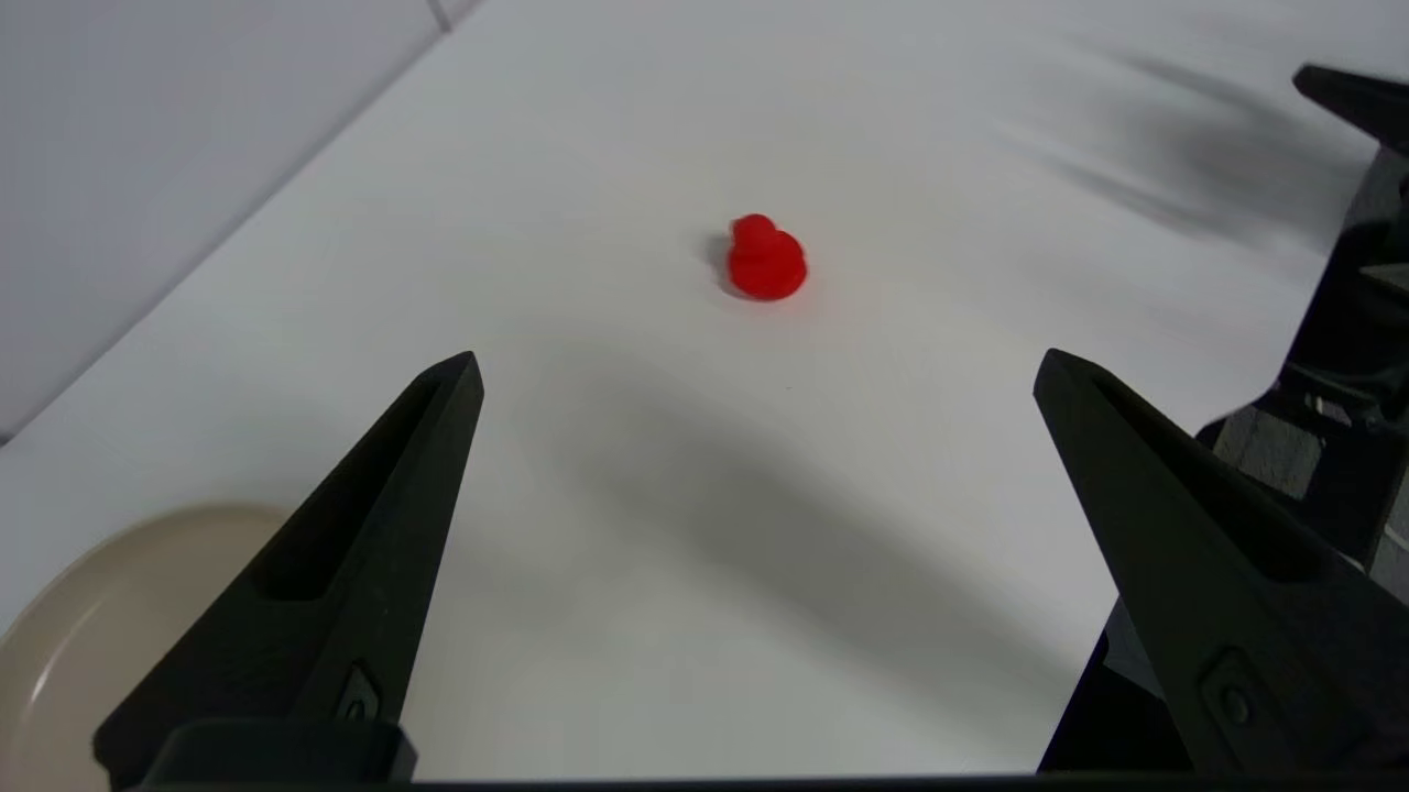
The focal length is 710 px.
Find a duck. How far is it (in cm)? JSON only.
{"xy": [764, 260], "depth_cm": 40.7}
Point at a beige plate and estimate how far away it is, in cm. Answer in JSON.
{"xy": [77, 627], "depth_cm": 37.1}
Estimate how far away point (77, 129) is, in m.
0.393
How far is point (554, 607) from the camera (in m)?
0.370
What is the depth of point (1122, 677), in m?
0.336
